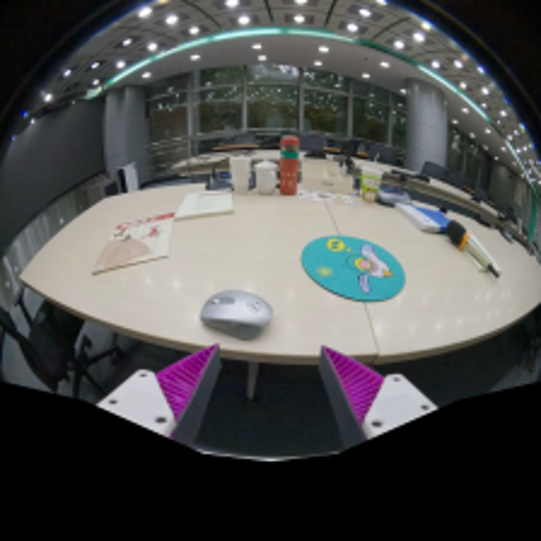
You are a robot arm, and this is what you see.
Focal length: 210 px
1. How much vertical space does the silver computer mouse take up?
Approx. 3.4 cm
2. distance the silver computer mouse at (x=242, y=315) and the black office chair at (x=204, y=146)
Approx. 480.3 cm
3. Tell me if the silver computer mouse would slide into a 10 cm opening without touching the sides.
Yes
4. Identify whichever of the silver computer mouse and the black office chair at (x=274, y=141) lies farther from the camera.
The black office chair
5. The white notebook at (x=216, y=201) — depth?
Approx. 66.6 cm
